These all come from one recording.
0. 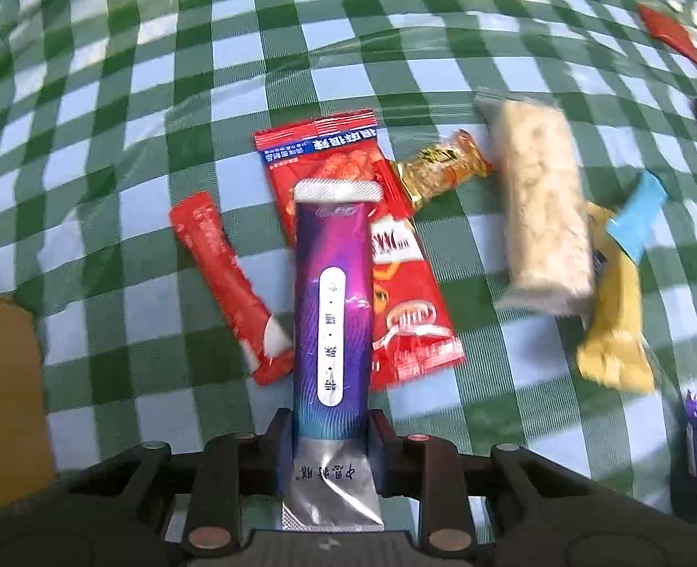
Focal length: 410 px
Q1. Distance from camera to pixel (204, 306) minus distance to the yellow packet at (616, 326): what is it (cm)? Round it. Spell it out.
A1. Three centimetres

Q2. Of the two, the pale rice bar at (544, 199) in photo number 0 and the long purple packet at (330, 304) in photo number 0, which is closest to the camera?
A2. The long purple packet

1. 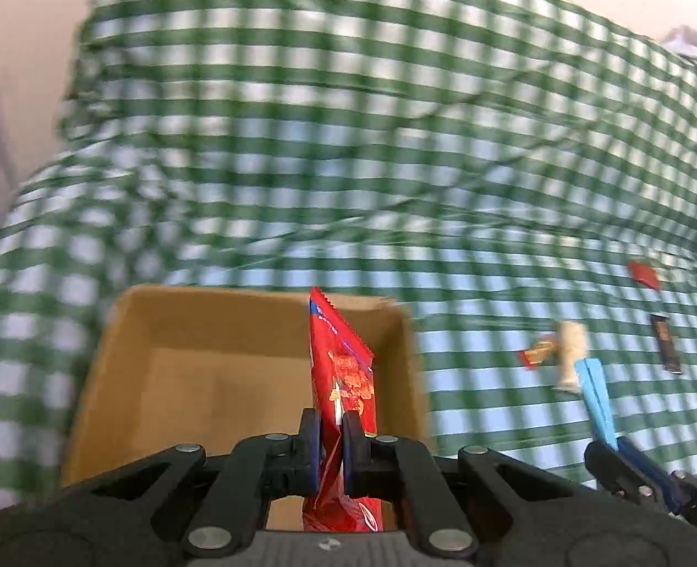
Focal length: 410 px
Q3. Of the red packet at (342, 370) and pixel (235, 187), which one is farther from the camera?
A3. Pixel (235, 187)

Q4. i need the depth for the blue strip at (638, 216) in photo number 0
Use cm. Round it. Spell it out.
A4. Eighteen centimetres

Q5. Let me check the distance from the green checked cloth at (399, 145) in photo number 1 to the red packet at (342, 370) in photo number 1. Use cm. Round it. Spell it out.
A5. Fifty-two centimetres

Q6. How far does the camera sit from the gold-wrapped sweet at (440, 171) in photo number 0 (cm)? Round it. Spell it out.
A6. Nineteen centimetres

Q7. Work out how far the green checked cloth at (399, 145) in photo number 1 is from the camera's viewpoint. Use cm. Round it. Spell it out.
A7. Sixty centimetres

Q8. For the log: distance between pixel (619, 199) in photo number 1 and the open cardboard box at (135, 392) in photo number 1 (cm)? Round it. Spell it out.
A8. Eighty-six centimetres

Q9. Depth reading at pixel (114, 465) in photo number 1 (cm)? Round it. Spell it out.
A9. Thirty-one centimetres

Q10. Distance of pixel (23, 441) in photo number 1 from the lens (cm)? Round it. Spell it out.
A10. Twenty-four centimetres

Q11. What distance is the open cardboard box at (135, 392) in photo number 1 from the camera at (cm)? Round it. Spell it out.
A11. Thirty-eight centimetres

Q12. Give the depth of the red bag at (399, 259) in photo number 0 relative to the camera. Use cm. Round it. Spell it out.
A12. Eighteen centimetres

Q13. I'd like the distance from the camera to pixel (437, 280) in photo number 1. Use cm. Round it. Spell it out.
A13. Sixty centimetres

